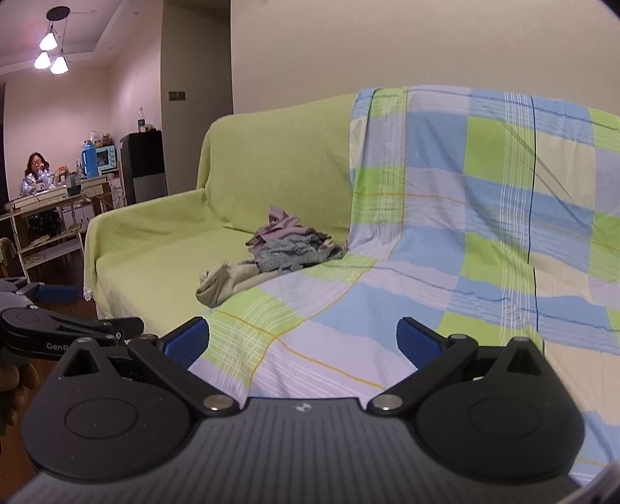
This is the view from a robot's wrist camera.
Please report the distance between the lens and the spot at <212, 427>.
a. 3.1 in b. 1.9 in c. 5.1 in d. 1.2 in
b. 1.9 in
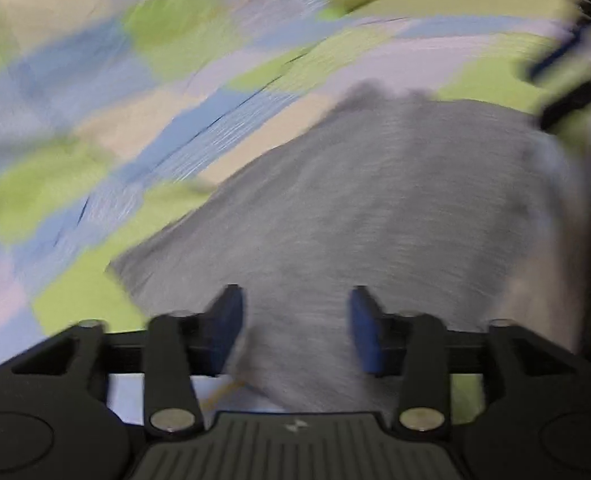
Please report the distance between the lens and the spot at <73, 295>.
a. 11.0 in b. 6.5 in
a. 11.0 in
